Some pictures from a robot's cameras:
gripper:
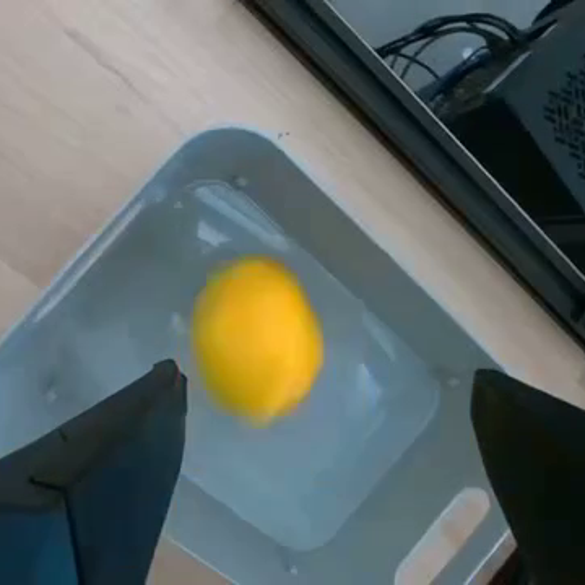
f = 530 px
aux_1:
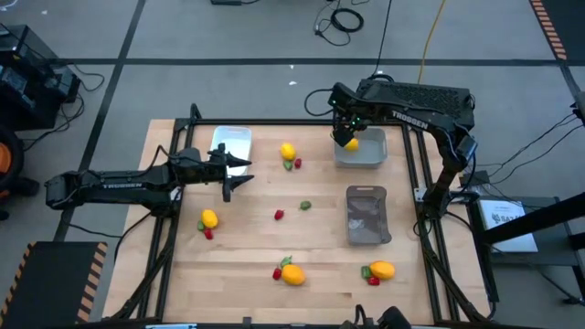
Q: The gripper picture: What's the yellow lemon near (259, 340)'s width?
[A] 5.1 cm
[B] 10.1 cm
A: [A]
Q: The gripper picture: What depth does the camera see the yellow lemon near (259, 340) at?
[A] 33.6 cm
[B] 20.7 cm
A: [B]
